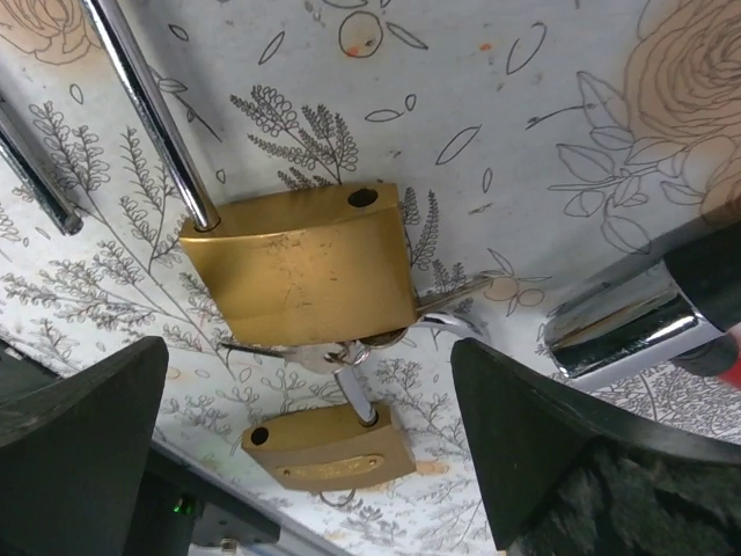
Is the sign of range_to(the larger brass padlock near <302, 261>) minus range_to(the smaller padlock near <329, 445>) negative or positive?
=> negative
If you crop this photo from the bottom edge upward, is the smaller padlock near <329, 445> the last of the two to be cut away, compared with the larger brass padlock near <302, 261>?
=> no
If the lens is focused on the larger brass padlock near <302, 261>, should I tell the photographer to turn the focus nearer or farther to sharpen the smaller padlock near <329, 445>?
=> farther
